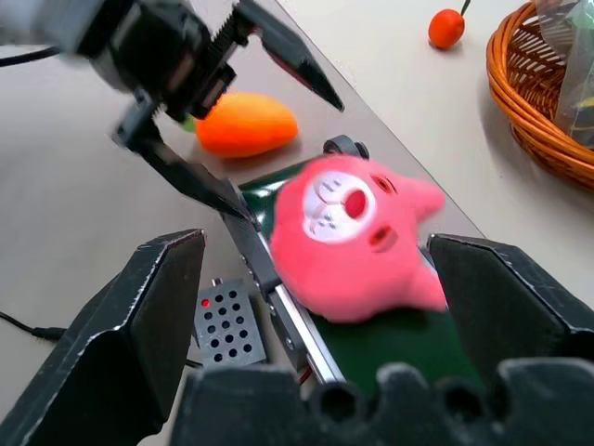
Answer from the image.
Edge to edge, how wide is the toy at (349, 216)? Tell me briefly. About 3.4 inches across.
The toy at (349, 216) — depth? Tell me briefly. Looks like 8.3 inches.
